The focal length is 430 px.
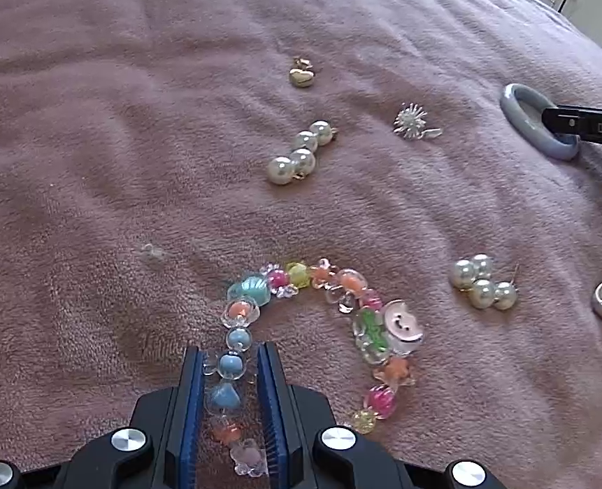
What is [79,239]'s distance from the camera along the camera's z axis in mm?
139

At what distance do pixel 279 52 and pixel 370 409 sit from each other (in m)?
0.205

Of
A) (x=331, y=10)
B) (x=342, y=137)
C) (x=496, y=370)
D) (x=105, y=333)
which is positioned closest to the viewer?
(x=105, y=333)

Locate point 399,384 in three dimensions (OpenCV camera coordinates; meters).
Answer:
(0.035, 0.047, 0.139)

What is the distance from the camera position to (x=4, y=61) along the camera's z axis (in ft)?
0.641

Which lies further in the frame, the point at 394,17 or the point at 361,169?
the point at 394,17

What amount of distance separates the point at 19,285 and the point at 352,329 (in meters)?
0.117

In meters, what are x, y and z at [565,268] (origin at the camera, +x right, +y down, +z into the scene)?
(0.137, 0.011, 0.191)

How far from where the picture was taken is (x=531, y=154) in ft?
0.787

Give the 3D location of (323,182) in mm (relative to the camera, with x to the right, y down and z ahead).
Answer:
(10, -26, 183)

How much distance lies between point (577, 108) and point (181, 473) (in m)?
0.292

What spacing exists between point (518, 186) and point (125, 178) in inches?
7.88

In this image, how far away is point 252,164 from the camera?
0.594 feet

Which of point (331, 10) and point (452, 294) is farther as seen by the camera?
point (331, 10)

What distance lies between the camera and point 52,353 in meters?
0.114

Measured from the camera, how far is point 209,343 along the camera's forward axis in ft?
0.430

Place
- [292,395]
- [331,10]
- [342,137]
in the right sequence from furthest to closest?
[331,10], [342,137], [292,395]

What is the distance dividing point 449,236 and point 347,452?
13.1 centimetres

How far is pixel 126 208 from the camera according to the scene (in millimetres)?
152

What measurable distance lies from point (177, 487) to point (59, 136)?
0.164 meters

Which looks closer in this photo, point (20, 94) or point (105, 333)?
point (105, 333)

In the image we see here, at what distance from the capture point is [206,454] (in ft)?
0.365

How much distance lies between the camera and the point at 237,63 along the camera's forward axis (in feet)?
0.737
